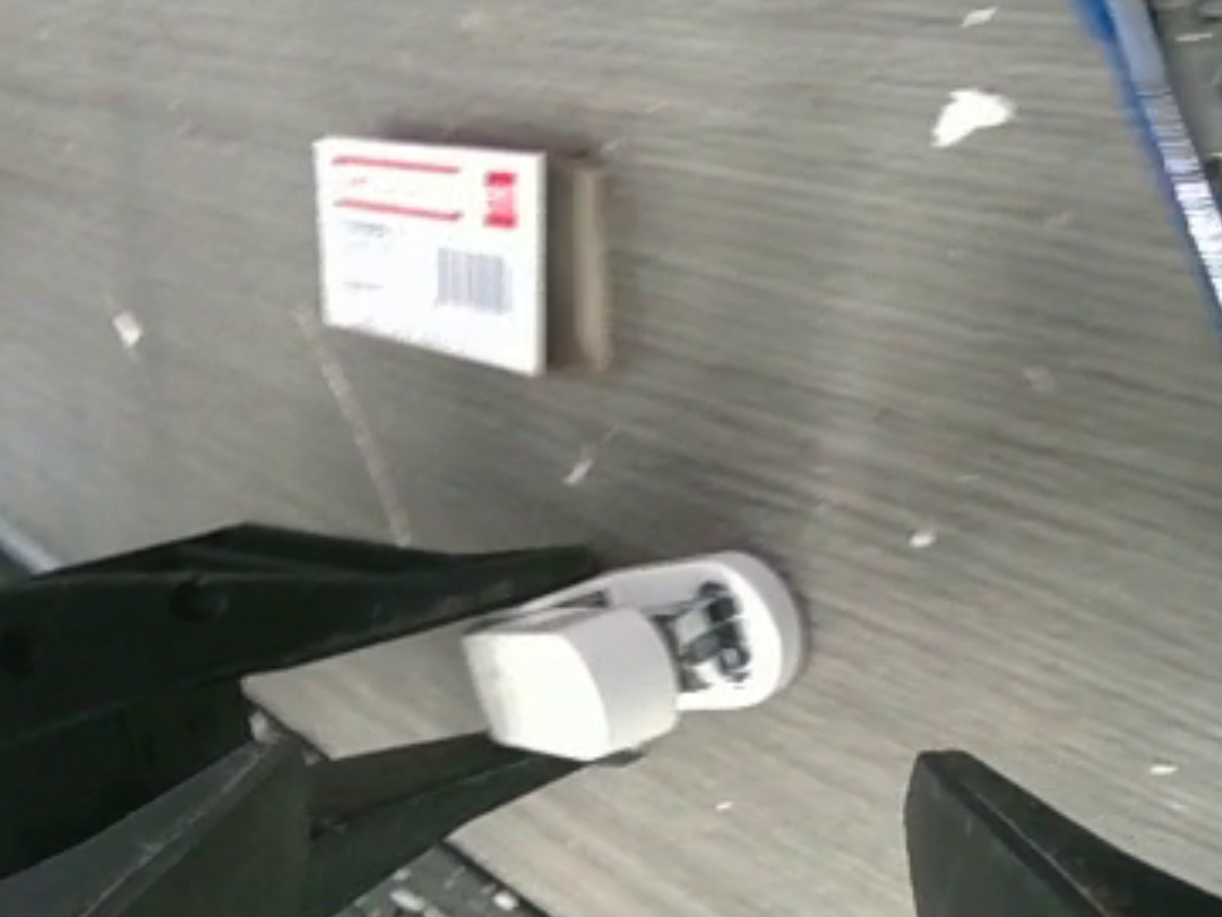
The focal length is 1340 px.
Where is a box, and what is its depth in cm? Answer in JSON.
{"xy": [456, 253], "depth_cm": 24.3}
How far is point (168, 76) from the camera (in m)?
0.328
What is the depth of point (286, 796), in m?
0.143
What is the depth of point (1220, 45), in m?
0.133
